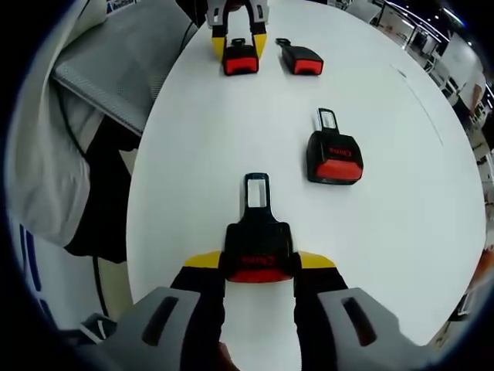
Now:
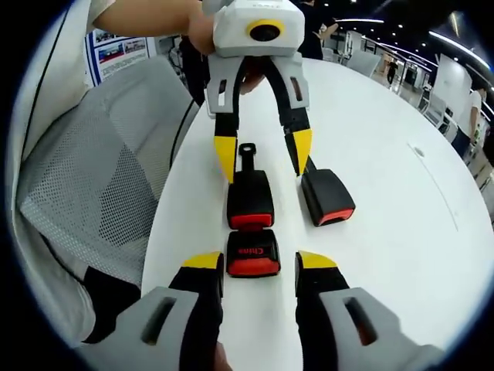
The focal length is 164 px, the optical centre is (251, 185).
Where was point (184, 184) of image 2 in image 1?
[188, 63]
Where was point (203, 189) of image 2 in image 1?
[204, 63]
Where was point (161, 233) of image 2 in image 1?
[168, 90]
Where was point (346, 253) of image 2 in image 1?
[321, 97]
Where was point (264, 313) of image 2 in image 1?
[250, 123]
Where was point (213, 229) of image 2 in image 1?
[211, 79]
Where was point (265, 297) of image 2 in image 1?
[251, 112]
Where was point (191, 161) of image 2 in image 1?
[194, 52]
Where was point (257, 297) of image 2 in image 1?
[245, 112]
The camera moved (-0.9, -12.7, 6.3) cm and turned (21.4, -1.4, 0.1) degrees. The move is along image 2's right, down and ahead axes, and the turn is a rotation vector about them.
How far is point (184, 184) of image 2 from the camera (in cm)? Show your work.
In image 1: (188, 63)
Lens distortion: too large to triangulate
Depth by eye ≈ 23.5 cm
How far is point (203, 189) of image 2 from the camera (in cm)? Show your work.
In image 1: (204, 63)
Lens distortion: too large to triangulate
Depth by eye ≈ 22.8 cm
